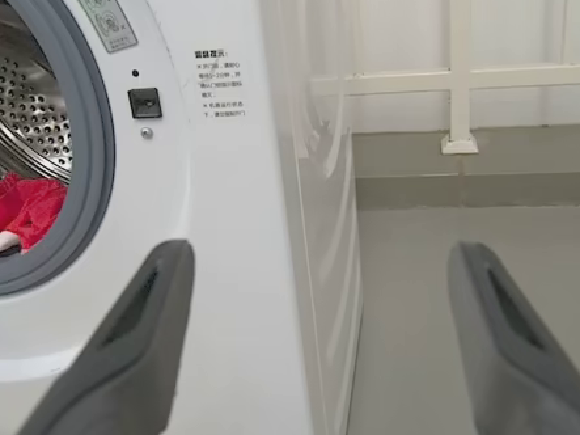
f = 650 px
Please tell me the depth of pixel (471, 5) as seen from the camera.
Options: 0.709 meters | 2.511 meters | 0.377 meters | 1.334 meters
1.334 meters
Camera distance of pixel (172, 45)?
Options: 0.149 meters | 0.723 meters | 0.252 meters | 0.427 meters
0.427 meters
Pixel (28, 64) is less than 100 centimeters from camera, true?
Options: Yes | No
Yes
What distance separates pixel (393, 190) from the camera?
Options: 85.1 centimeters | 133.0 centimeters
133.0 centimeters
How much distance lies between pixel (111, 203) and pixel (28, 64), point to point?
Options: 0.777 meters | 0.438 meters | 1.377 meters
0.438 meters
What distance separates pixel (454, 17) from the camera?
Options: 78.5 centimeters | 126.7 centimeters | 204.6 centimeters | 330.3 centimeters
126.7 centimeters
